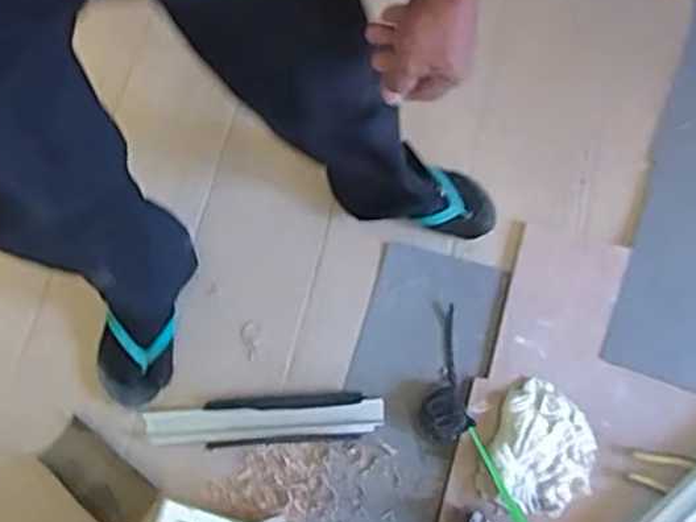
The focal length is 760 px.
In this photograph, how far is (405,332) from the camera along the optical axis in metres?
1.147

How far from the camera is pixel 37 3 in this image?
55.8 centimetres

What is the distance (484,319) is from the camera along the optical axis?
45.11 inches

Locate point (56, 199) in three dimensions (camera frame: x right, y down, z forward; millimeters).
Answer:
(-270, -58, 726)

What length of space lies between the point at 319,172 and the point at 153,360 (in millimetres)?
381

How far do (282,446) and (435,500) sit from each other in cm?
22.9

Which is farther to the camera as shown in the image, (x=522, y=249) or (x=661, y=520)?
(x=522, y=249)

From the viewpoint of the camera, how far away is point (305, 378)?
3.713ft

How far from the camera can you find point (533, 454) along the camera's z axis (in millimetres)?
1064

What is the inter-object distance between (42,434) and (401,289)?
21.83 inches

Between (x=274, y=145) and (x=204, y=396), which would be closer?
(x=204, y=396)

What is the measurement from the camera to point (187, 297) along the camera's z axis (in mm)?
1176

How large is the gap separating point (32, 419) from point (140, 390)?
0.550ft

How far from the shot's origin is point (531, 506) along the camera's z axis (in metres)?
1.049

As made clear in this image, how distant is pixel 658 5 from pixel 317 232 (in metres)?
0.692

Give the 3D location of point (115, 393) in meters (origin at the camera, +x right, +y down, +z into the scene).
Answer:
(-0.333, 0.189, 1.136)

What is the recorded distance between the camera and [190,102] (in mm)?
1217

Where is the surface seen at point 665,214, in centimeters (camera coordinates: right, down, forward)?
(54.3, -8.0, 127.1)

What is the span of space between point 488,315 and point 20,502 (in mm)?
737

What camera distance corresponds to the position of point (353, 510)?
1.086 meters
